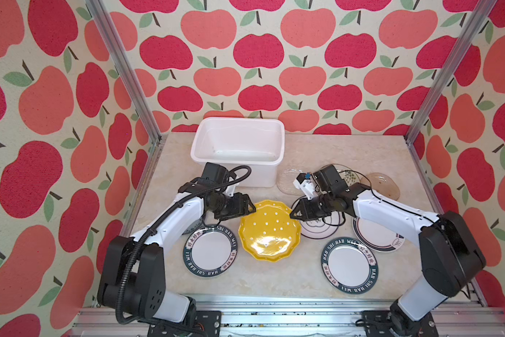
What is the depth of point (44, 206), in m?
0.647
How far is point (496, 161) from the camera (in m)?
0.791
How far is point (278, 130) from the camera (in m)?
1.042
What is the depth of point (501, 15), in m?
0.785
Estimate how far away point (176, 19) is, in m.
0.882
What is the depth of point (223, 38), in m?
0.934
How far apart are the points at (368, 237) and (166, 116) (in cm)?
96.4
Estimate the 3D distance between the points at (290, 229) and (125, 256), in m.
0.510
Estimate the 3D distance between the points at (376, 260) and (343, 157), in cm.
45.6
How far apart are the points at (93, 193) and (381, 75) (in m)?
1.107
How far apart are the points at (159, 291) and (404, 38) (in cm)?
104.7
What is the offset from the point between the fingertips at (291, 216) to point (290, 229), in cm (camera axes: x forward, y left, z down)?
-2.4, 0.7, 3.7
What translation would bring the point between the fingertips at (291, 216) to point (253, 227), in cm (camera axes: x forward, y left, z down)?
-2.7, 12.4, 2.9
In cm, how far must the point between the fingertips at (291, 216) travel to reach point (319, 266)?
18.3
